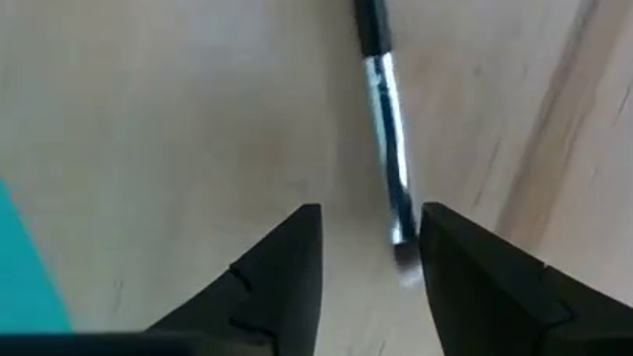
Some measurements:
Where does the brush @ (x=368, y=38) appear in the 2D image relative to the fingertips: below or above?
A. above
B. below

A

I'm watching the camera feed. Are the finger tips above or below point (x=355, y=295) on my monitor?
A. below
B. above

B

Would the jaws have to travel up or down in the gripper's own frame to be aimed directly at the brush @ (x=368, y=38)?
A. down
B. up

B

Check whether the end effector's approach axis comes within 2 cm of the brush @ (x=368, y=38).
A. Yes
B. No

B

